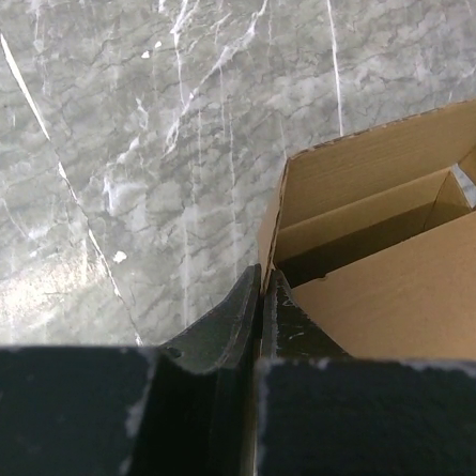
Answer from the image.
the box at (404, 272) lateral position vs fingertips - Right by 5.4 cm
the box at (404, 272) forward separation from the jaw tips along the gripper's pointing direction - 1.2 cm
